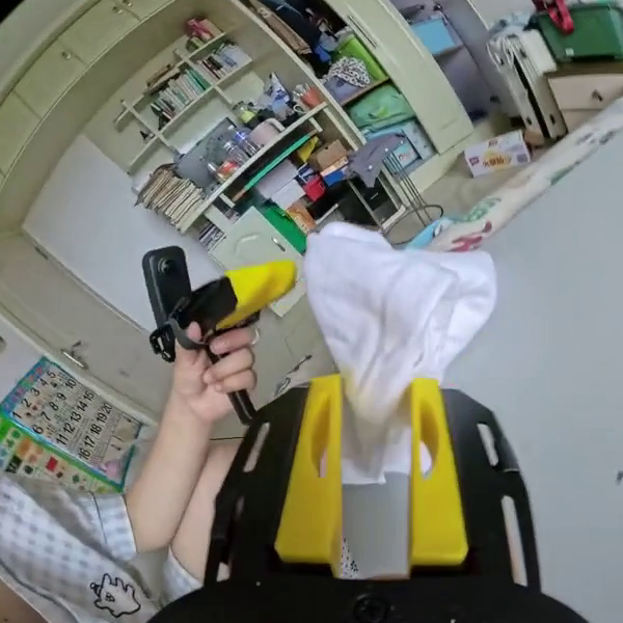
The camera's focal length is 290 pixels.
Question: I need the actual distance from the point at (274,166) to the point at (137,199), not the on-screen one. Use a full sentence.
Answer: A string stretched from the point at (274,166) to the point at (137,199) would measure 1.13 m.

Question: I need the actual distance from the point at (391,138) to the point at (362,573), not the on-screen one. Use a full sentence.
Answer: A string stretched from the point at (391,138) to the point at (362,573) would measure 2.11 m.

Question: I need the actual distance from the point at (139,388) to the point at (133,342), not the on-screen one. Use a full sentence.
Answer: A string stretched from the point at (139,388) to the point at (133,342) would measure 0.57 m.

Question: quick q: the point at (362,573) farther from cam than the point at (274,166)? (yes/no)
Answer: no

